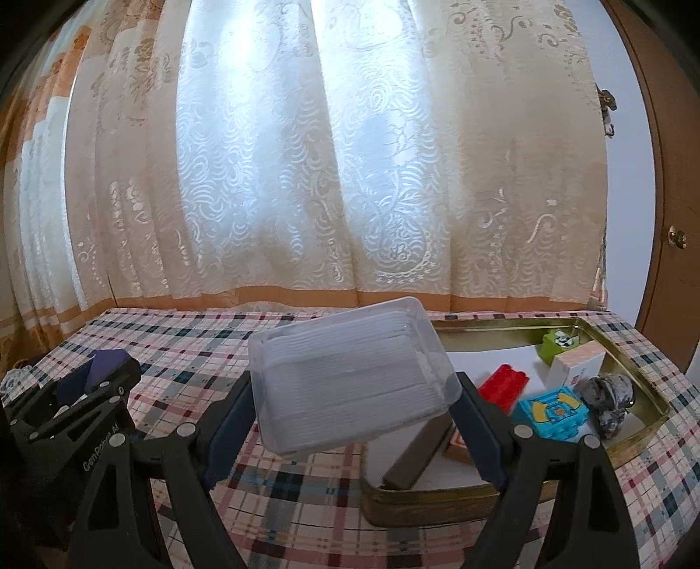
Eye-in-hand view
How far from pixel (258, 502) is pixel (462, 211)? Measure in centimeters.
41.6

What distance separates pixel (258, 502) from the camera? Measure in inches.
5.6

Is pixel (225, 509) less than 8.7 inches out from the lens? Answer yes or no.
Yes

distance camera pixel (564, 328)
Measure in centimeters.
26.9

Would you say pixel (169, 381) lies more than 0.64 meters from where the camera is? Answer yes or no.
No

